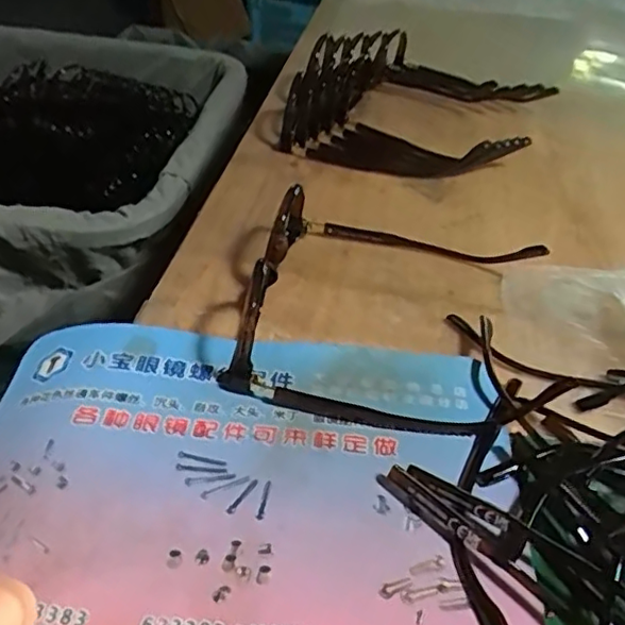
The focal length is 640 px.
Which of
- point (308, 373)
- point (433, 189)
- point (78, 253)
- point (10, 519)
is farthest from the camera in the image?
point (78, 253)

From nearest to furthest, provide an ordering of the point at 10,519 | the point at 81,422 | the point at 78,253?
the point at 10,519, the point at 81,422, the point at 78,253

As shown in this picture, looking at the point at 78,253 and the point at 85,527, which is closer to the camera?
the point at 85,527

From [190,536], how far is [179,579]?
0.017 m

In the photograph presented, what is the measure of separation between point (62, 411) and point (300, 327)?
126 millimetres

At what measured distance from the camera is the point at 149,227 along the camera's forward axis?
615 millimetres

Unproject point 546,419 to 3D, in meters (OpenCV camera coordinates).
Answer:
(0.109, 0.050, 0.298)

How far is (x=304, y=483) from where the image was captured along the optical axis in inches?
10.53

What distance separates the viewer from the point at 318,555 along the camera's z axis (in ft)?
0.800

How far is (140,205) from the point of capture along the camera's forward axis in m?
0.611

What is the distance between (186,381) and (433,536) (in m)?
0.131

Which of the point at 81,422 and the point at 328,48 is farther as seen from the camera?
the point at 328,48

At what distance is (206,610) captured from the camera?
0.225 meters

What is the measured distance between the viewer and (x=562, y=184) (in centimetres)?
45.2

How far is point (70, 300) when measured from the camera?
0.647m

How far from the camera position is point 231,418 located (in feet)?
0.950

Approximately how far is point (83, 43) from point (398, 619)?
2.953 ft

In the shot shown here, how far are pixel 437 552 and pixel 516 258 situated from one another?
0.194 m

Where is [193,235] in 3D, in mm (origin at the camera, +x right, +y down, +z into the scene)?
(-72, -47, 390)

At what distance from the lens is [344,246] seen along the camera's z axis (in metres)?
0.397

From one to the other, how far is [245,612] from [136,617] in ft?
0.122

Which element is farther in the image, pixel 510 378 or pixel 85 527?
pixel 510 378

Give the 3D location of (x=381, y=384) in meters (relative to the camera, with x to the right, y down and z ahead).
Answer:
(0.033, 0.035, 0.310)
